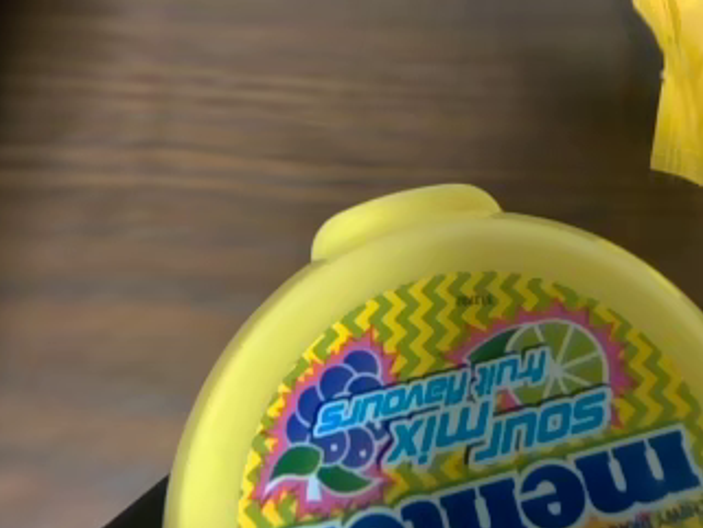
Measured from the camera, the farther of the surface at x=252, y=158 and the surface at x=631, y=461 is the surface at x=252, y=158.
For the surface at x=68, y=143 versus the surface at x=618, y=432, the deeper object is the surface at x=68, y=143.
Going straight from the surface at x=408, y=110 to the surface at x=631, y=461 covers 138 millimetres.
The distance between the lens and the surface at x=408, y=110 is 189 millimetres.
